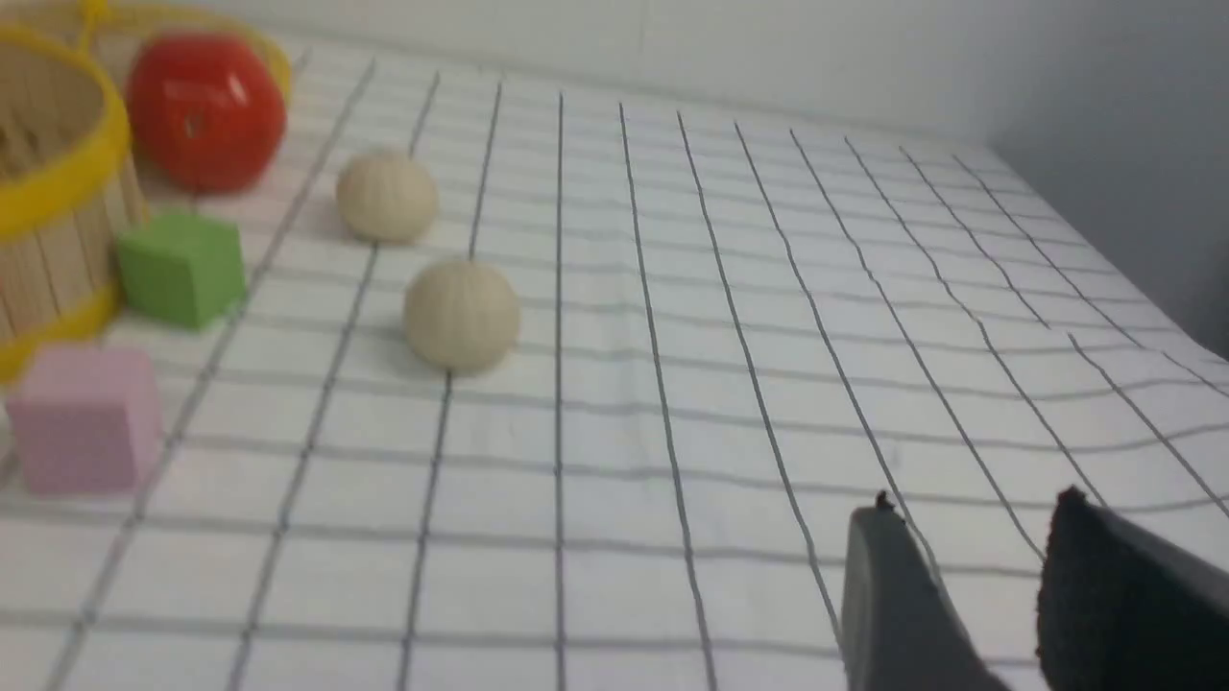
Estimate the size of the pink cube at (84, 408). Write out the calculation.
True span ≈ 5.3 cm
Edges: (83, 343), (86, 494)
Span in the image = √((86 - 83)² + (494 - 343)²) = 151 px
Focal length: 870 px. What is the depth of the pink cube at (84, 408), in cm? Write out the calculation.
Distance from the camera = focal length · true span / span in the image = 870 · 5.3 / 151 = 30.5 cm
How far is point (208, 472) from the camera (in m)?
0.322
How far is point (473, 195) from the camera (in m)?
0.534
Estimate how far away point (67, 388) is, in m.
0.291
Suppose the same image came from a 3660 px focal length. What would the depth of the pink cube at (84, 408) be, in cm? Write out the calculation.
Distance from the camera = focal length · true span / span in the image = 3660 · 5.3 / 151 = 128.5 cm
